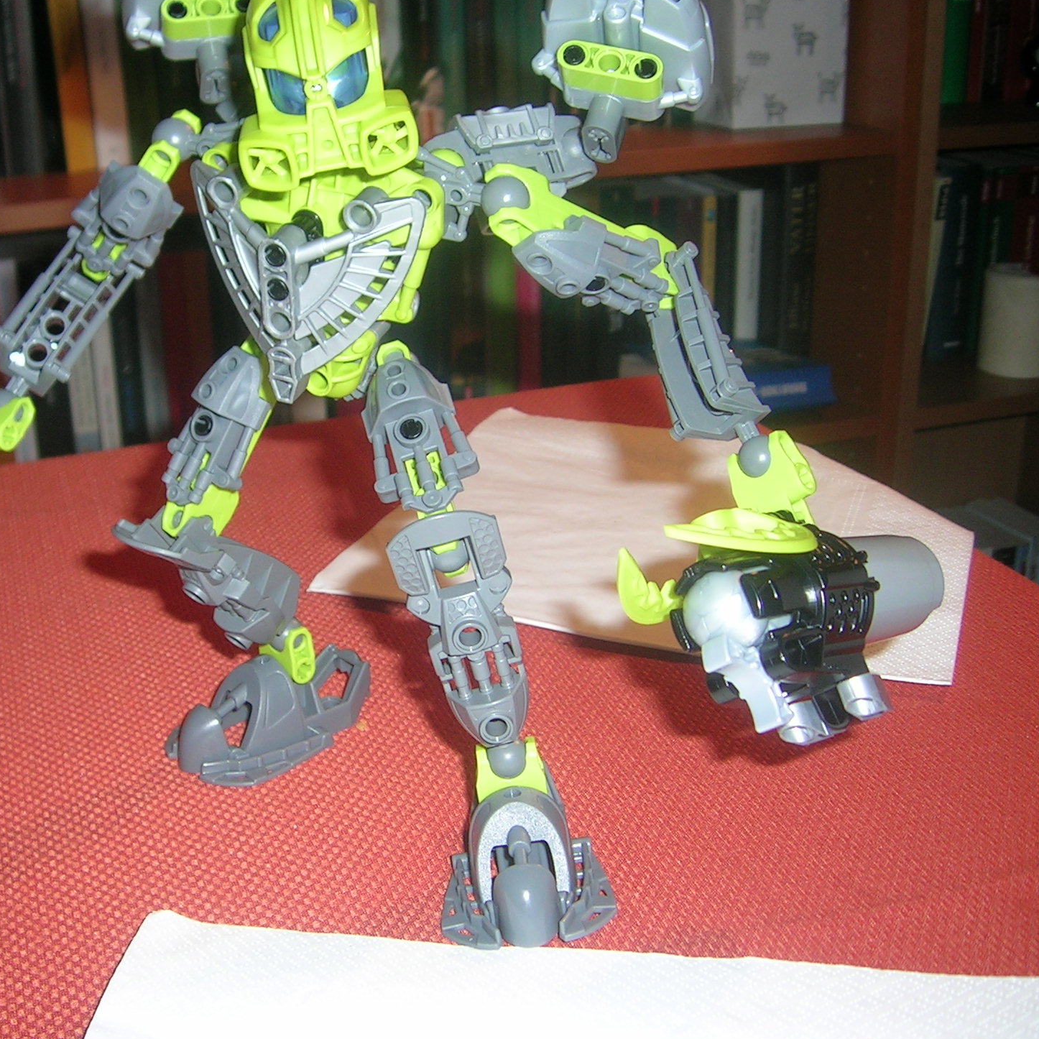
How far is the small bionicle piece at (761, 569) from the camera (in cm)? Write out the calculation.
Edge pixels: (664, 528), (889, 709)
Physical span ≈ 5.4 cm
Span in pixels = sqrt((889 - 664)^2 + (709 - 528)^2) = 289 px
Focal length ≈ 1490 px
Depth = focal length * physical span / span in pixels = 1490 * 5.4 / 289 = 27.8 cm
